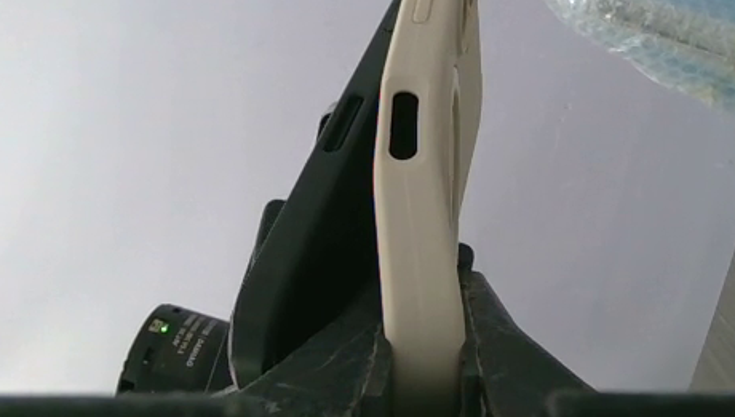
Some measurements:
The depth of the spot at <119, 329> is 32 inches.
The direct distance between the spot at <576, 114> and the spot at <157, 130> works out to 17 inches.
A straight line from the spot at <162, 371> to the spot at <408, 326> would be 9 inches long.
